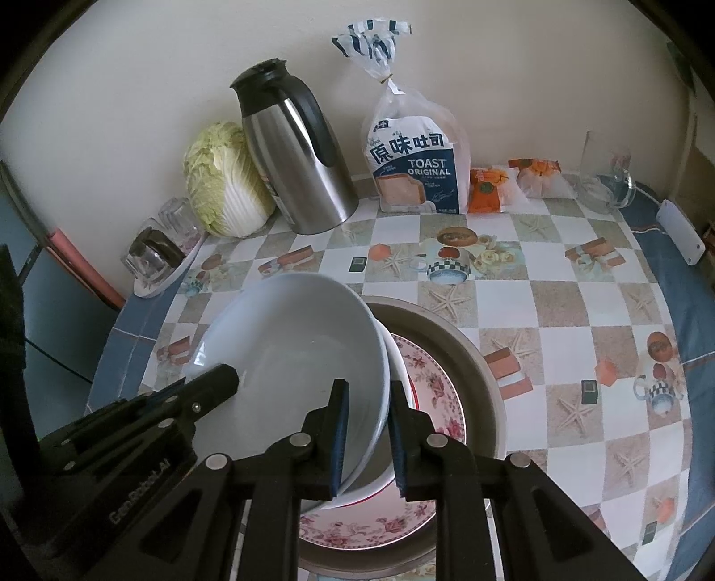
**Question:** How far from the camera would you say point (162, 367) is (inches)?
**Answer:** 14.2 inches

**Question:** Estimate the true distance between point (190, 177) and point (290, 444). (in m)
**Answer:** 0.445 metres

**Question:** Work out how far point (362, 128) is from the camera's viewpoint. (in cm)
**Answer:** 31.8 centimetres

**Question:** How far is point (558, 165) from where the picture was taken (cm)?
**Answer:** 31.4 centimetres

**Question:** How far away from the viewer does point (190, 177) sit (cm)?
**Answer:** 33.4 centimetres

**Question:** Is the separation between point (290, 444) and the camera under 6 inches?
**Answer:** yes

